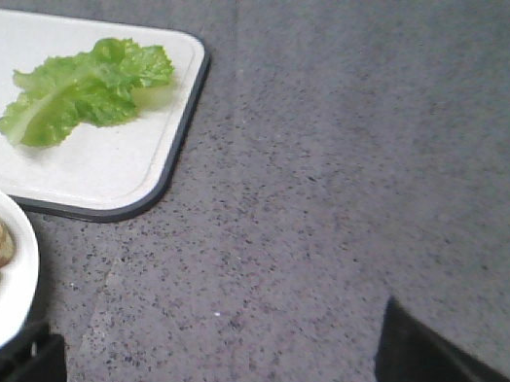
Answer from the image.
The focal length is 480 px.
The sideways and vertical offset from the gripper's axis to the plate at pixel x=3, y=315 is 119 mm left and 73 mm down.
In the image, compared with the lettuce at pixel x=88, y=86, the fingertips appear lower.
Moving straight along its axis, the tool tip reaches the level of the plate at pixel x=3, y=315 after 135 mm.
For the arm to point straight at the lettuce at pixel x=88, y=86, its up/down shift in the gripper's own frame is 37 mm up.
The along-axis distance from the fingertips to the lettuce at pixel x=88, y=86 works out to 299 mm.
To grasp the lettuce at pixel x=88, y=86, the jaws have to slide left.
